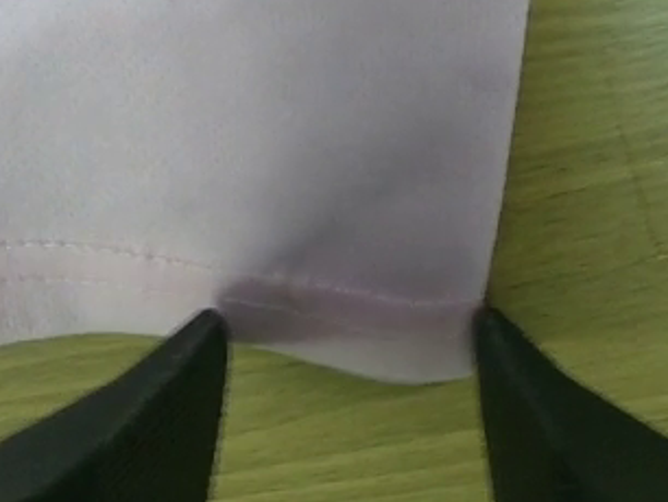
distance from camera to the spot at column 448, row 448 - 169 millimetres
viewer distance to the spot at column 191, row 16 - 123 millimetres
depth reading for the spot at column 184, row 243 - 147 millimetres
